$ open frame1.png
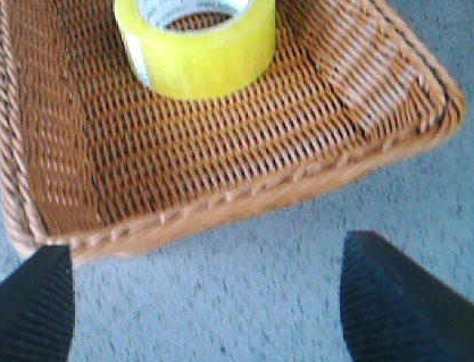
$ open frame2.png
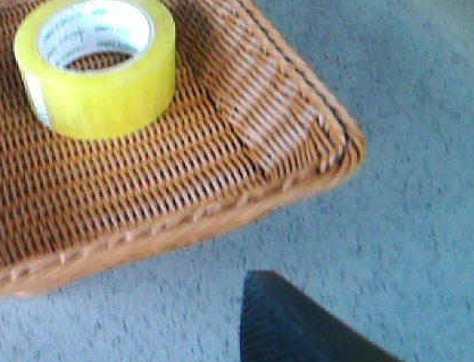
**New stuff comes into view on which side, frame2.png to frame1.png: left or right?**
left

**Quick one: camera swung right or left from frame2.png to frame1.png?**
left

